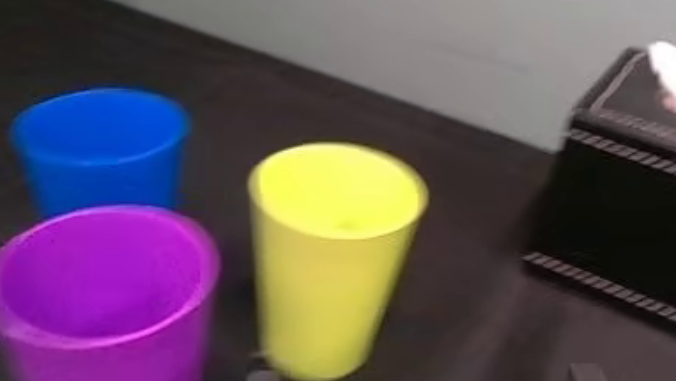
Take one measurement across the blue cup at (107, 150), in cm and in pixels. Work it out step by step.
Real size ~ 6.0 cm
Opposite edges: (22, 156), (182, 145)
Apparent size = sqrt((182 - 22)**2 + (156 - 145)**2) = 160 px
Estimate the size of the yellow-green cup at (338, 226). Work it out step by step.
Real size ~ 9.5 cm
Opposite edges: (338, 144), (338, 376)
Apparent size = 376 - 144 = 232 px
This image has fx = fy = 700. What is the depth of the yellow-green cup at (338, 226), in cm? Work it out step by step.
Distance from the camera = focal length * real size / apparent size = 700 * 9.5 / 232 = 28.7 cm
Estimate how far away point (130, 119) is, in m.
0.31
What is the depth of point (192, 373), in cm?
22.4
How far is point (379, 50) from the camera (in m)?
0.84
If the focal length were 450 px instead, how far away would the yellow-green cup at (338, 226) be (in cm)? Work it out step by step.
Distance from the camera = focal length * real size / apparent size = 450 * 9.5 / 232 = 18.4 cm
